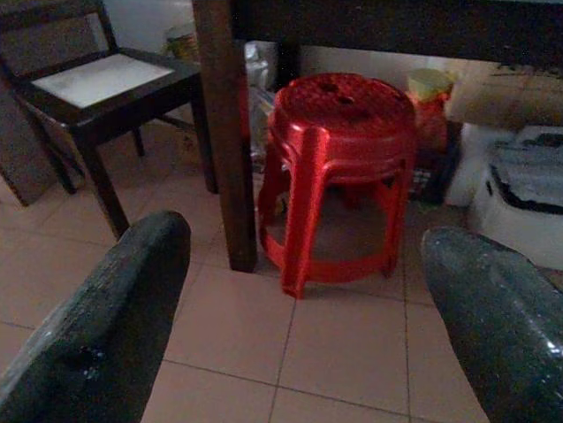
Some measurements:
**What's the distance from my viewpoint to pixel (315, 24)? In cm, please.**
About 49.1 centimeters.

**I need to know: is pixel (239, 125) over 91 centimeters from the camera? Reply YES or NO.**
NO.

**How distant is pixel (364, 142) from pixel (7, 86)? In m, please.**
About 0.883 meters.

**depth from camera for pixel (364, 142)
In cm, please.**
About 63.7 centimeters.

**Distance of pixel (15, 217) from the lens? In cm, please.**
About 109.7 centimeters.

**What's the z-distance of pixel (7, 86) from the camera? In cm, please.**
About 89.0 centimeters.

